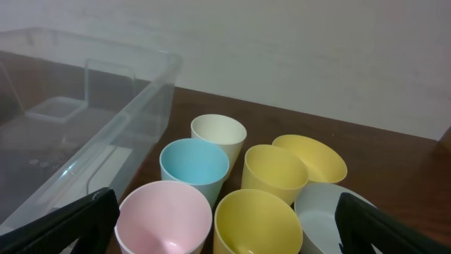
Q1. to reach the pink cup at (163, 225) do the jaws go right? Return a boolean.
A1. False

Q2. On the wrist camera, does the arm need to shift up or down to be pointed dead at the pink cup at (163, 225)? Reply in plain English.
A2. Looks like down.

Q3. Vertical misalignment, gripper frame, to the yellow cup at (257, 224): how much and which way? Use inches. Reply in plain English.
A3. Roughly 4.8 in down.

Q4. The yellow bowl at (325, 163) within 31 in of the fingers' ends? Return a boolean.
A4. True

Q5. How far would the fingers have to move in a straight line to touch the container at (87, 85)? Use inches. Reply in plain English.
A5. Roughly 17.4 in.

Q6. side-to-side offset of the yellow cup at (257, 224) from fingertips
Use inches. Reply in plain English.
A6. My estimate is 1.4 in right.

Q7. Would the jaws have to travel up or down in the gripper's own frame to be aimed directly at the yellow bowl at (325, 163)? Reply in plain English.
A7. You'd move down.

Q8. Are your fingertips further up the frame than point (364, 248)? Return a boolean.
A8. True.

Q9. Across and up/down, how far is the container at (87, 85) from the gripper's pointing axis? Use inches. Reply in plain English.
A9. It's 10.4 in left and 1.5 in down.

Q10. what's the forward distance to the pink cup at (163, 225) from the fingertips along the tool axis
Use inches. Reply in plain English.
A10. Something like 4.0 in.

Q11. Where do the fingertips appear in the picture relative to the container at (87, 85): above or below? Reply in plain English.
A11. The fingertips appear below the container at (87, 85) in the picture.

